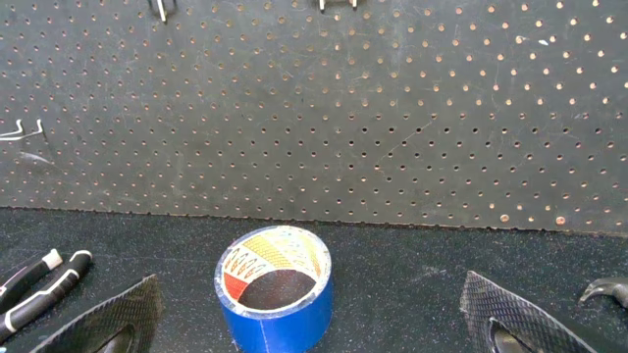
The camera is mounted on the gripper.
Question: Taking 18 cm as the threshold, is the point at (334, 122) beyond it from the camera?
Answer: Yes

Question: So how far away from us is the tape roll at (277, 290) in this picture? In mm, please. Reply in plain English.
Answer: The tape roll at (277, 290) is at a depth of 277 mm.

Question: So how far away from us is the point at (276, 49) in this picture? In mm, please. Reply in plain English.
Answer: From where the picture was taken, the point at (276, 49) is about 299 mm away.

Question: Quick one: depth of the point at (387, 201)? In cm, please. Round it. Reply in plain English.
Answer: The point at (387, 201) sits 33 cm from the camera.

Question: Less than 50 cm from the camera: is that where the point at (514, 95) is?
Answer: Yes

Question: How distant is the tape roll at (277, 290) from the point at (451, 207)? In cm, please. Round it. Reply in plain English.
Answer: As the crow flies, the point at (451, 207) to the tape roll at (277, 290) is 19 cm.

